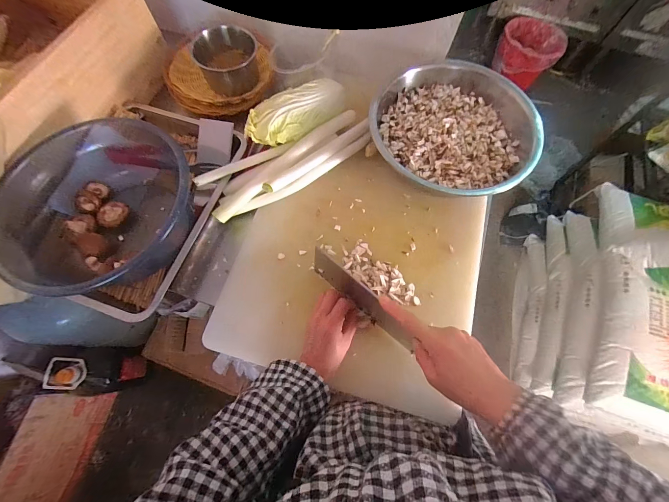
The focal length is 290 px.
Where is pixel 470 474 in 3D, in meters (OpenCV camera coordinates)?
(0.114, 0.187, 0.245)

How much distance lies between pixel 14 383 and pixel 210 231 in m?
1.02

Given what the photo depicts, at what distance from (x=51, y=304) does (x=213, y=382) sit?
0.51 metres

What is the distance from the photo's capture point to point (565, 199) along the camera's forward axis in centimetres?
144.7

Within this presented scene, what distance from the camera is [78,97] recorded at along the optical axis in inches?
20.92

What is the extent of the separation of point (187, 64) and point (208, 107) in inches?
5.44

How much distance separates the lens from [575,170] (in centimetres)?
150.0

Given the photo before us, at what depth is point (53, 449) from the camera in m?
0.98

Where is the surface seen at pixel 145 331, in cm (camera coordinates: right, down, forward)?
(-66.8, 28.6, 103.7)

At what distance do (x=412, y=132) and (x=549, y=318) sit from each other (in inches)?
40.37

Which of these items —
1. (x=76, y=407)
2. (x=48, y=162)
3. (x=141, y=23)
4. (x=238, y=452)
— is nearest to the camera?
(x=238, y=452)

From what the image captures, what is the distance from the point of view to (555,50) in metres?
1.72

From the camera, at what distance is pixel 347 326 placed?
0.45 meters

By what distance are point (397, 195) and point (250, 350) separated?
0.39 meters

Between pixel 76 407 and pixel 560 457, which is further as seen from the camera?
pixel 76 407

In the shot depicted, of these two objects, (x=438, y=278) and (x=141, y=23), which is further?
(x=141, y=23)

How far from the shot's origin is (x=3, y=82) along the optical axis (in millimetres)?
451

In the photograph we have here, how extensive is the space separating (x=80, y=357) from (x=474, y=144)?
1292 millimetres

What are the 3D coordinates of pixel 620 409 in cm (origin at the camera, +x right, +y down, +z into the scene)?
(76.8, 42.6, 78.7)

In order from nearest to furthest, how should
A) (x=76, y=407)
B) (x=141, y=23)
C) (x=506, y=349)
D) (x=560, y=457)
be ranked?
(x=560, y=457)
(x=141, y=23)
(x=76, y=407)
(x=506, y=349)

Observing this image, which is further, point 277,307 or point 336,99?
point 336,99

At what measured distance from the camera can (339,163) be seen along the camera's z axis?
0.59 metres

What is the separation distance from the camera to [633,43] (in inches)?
69.37
